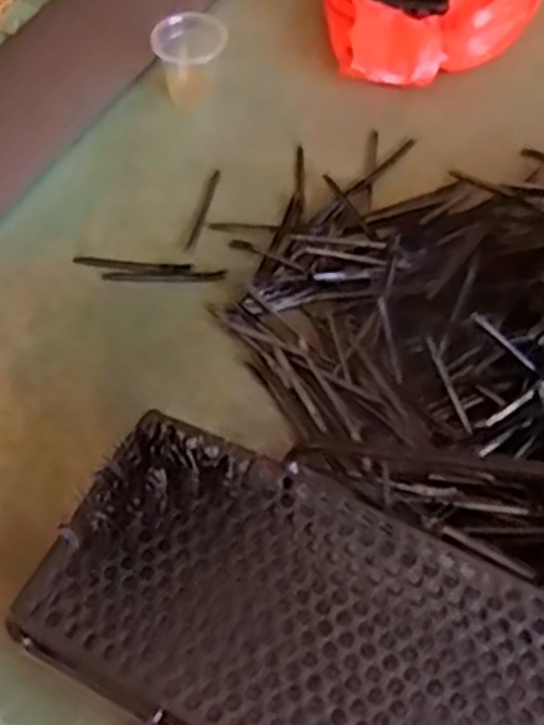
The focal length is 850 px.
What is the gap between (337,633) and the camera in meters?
0.433

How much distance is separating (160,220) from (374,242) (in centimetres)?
17.1

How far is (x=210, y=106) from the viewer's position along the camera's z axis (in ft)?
2.435

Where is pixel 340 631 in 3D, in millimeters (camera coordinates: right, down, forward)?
(34, 134, 433)

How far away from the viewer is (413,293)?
2.006ft

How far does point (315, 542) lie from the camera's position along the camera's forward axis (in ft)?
1.504

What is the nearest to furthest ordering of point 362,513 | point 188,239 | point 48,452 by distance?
point 362,513 → point 48,452 → point 188,239

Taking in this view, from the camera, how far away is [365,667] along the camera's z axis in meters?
0.425

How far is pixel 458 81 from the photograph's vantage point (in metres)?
0.771

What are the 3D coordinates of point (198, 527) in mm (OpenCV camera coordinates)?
(-40, 89, 465)

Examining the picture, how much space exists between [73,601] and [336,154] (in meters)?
0.434

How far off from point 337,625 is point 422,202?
1.225 ft

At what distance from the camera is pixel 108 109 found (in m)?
0.741

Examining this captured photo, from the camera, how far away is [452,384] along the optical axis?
22.63 inches

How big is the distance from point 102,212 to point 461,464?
341 millimetres

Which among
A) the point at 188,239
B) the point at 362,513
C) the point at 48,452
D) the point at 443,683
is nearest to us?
the point at 443,683

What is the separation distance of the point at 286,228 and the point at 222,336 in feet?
0.367

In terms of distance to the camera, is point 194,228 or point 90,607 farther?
point 194,228

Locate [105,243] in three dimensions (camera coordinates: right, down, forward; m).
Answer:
(-0.132, -0.094, 0.666)

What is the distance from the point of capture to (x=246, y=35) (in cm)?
78.9

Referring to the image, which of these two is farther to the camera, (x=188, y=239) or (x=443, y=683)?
(x=188, y=239)

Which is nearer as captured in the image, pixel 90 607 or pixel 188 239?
pixel 90 607

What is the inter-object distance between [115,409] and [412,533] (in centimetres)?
23.4
